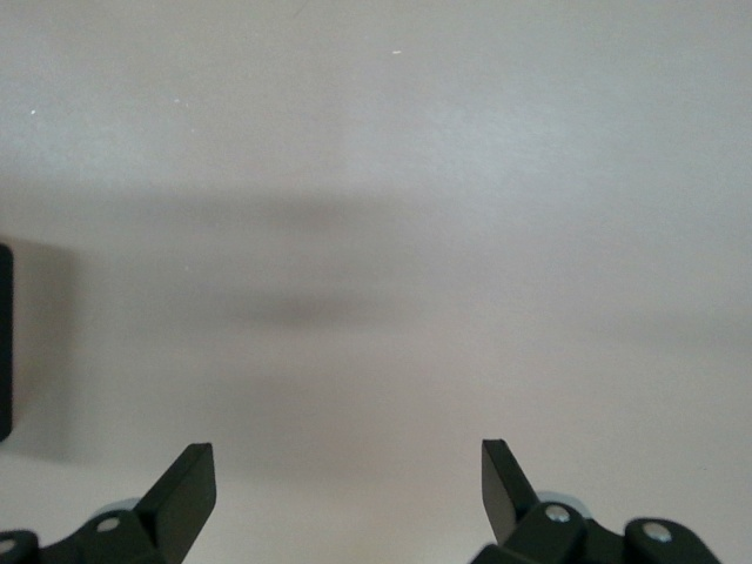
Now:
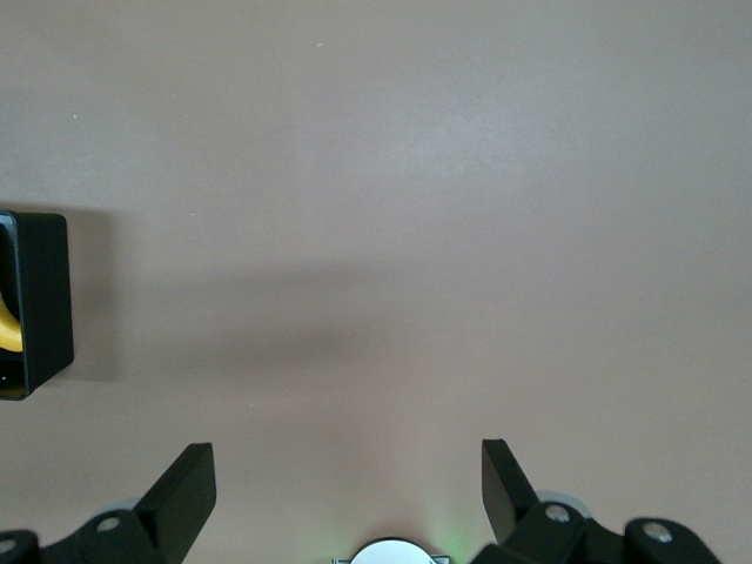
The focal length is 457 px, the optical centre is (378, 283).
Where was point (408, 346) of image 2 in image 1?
[452, 474]
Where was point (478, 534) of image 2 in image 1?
out of view
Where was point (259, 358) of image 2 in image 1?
[251, 463]
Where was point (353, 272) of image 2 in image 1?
[392, 373]
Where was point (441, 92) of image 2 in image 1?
[557, 146]
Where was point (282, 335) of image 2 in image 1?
[286, 439]
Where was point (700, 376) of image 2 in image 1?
out of view
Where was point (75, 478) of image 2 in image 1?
out of view
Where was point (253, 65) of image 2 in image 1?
[289, 71]
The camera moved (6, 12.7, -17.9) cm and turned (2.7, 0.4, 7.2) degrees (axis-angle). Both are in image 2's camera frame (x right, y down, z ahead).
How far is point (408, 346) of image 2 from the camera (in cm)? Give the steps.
In image 1: (452, 474)
Lens distortion: small
Corrected for the turn = (452, 474) rotated by (-2.7, -0.4, -7.2) degrees = (475, 489)
Parallax in y = 489 − 346 = 143 px
Pixels from centre = 489 − 283 = 206 px
Depth = (focal length × move down − pixels from centre × move ahead) ÷ parallax = (457 × 12.7 − 206 × (-17.9)) ÷ 143 = (5803.9 − (-3687.4)) ÷ 143 = 9491.3 ÷ 143 = 66.4 cm
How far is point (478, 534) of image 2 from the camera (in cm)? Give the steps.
In image 1: out of view, so can't triangulate
Estimated depth ≈ 71.4 cm
